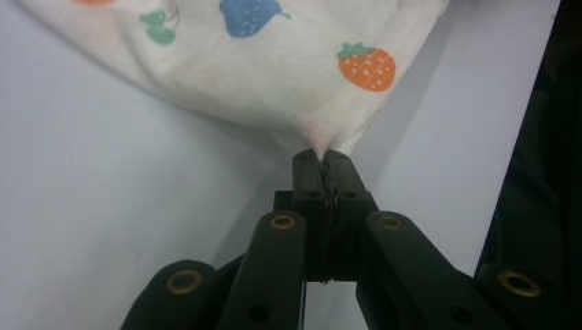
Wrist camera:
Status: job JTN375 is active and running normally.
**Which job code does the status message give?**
JTN375

**How far back from the lens is point (43, 242)?**
0.122 meters

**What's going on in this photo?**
A black gripper is at the edge of a pale fruit-patterned cloth, pinching it above a whitish surface.

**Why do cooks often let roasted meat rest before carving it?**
Resting helps the meat hold on to its juices when it is cut.

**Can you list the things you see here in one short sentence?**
I can see a black gripper, a pale cloth with colourful fruit prints, and a plain whitish surface.

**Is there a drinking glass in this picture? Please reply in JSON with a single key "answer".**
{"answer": "no"}

**please estimate depth for the point at (275, 68)**
0.127 meters

**how much deeper in the frame is point (33, 68) than point (315, 231)**
0.069 meters

